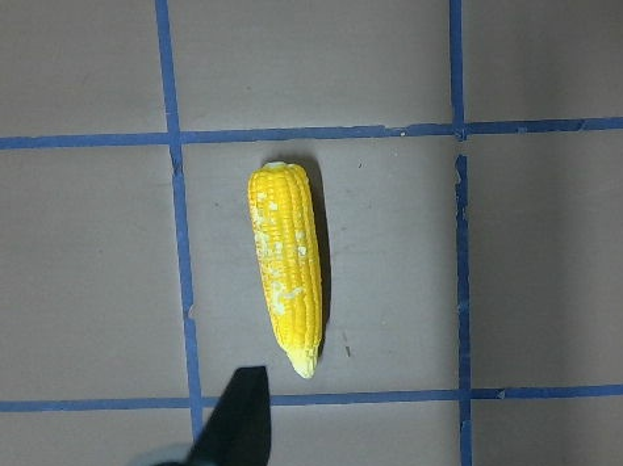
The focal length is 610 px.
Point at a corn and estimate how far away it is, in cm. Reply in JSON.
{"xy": [277, 187], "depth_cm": 47.5}
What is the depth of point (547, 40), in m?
0.502
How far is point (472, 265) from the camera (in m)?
0.530
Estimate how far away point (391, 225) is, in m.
0.525
